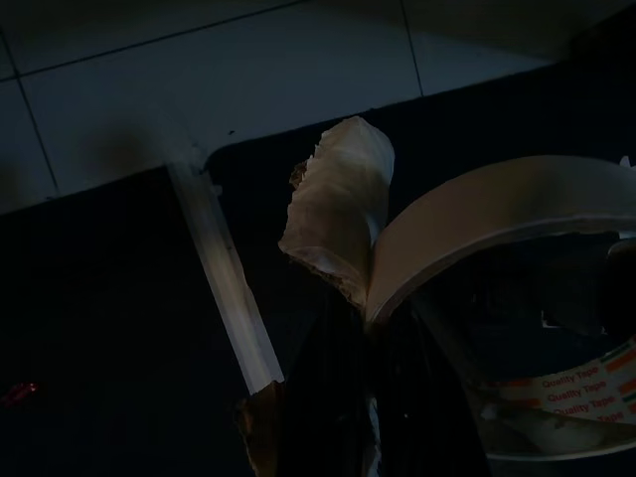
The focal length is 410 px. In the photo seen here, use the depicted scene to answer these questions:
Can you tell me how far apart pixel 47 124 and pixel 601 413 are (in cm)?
71.4

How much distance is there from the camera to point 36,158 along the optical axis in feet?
1.96

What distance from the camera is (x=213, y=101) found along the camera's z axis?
1.988 ft

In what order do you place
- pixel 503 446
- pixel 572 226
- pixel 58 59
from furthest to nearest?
pixel 58 59, pixel 503 446, pixel 572 226

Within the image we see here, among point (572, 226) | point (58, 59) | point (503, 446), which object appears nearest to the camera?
point (572, 226)

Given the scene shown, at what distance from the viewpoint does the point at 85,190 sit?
60.5cm

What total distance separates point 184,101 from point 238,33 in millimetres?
131

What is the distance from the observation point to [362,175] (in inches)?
4.54

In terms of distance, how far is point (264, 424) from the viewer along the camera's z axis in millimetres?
82

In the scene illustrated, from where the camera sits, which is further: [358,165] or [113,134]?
[113,134]

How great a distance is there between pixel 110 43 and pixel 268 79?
0.23 m

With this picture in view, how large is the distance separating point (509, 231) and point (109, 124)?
65.6cm

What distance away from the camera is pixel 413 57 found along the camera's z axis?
0.62 m

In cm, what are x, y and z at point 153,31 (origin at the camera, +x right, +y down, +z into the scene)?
(-24.8, -30.2, 59.1)

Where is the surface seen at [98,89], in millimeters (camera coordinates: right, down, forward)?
(-329, -216, 592)

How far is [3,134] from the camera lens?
59.0 cm

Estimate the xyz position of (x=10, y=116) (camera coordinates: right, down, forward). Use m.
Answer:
(-0.456, -0.175, 0.588)

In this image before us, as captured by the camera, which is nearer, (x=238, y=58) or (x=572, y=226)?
(x=572, y=226)

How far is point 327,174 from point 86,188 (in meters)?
0.61

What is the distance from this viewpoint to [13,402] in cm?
62.0

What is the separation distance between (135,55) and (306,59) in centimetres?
25.2

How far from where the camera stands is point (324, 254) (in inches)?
3.48

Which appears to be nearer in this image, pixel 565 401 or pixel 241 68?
pixel 565 401
